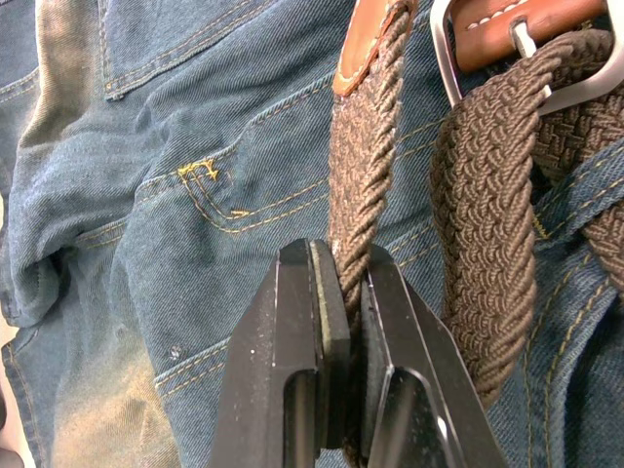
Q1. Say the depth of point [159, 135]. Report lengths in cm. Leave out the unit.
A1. 18.3

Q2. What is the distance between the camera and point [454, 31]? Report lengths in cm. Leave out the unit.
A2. 10.8

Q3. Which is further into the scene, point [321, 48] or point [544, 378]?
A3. point [321, 48]

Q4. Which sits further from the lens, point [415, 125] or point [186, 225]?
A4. point [186, 225]

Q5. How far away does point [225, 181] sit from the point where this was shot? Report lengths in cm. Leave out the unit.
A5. 16.0

